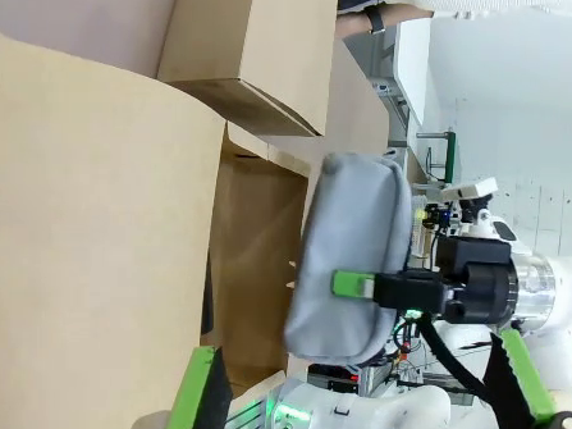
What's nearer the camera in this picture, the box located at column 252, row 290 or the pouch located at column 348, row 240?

pouch

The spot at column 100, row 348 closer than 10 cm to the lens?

no

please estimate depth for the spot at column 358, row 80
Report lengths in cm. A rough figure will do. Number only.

92

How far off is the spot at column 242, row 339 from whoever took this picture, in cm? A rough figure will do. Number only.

53

